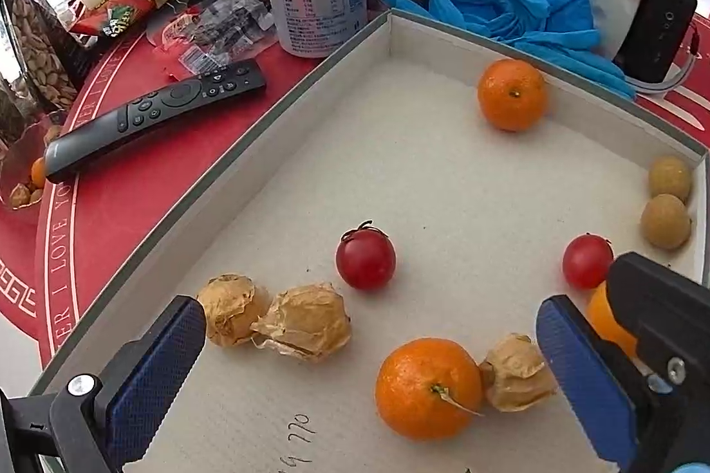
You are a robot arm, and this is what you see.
Input: Which of the cherry tomato at pixel (365, 260) or the stemmed mandarin at pixel (429, 389) leaves more empty space between itself and the top of the image?
Output: the stemmed mandarin
Input: Within the frame, could more equal-width items be lined up side by side to the left of the papery husked fruit at pixel (515, 372) than to its right?
Output: yes
Input: Is a rightward move in the image the correct choice for getting from the cherry tomato at pixel (365, 260) to the papery husked fruit at pixel (515, 372)?
Output: yes
